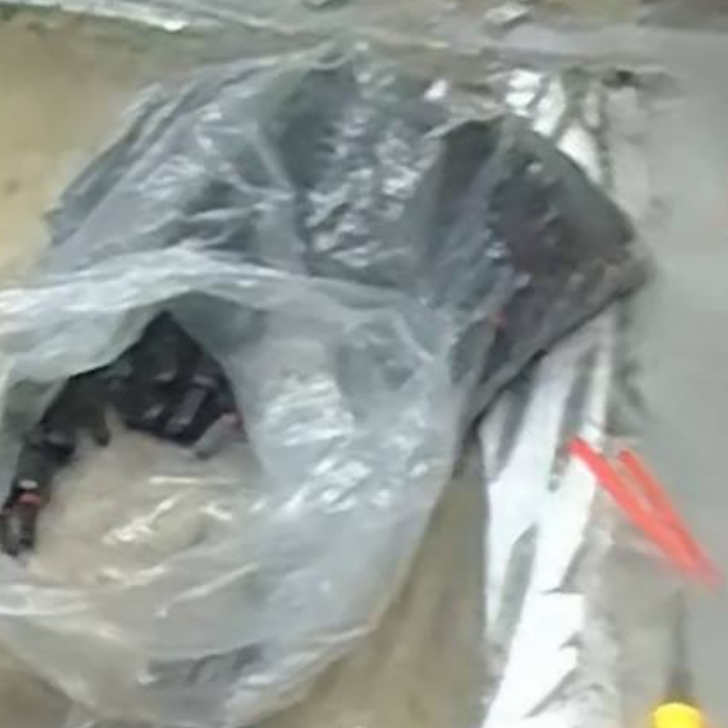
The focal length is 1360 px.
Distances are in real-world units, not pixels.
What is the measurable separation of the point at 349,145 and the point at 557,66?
24.7 centimetres

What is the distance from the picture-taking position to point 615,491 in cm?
52.9

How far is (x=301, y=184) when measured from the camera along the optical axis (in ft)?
1.768

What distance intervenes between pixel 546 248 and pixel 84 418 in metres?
0.192

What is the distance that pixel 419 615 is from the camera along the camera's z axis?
0.471 m

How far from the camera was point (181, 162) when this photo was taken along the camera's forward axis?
19.97 inches

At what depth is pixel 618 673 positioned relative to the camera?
46.3 cm

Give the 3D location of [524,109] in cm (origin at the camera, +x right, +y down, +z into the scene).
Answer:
(8.3, -13.3, 72.5)

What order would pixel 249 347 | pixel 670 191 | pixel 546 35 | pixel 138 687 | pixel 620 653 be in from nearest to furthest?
pixel 138 687 < pixel 620 653 < pixel 249 347 < pixel 670 191 < pixel 546 35

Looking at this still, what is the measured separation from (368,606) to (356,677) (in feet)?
0.120

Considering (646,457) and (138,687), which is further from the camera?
(646,457)

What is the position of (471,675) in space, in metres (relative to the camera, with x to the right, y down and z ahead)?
(0.035, 0.102, 0.452)

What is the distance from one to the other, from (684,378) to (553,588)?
138 mm

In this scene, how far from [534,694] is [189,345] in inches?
7.84

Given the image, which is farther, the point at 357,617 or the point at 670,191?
the point at 670,191

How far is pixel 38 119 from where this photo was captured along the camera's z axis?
672 millimetres

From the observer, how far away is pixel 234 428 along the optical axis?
20.20 inches

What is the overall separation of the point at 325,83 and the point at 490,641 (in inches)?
9.23

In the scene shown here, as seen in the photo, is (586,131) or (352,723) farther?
(586,131)

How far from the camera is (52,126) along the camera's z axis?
0.669 meters

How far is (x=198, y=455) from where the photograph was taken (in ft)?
1.674

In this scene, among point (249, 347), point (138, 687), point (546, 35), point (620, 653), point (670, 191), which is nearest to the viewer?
point (138, 687)

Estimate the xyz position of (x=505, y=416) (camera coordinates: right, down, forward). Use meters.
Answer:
(0.056, 0.021, 0.551)
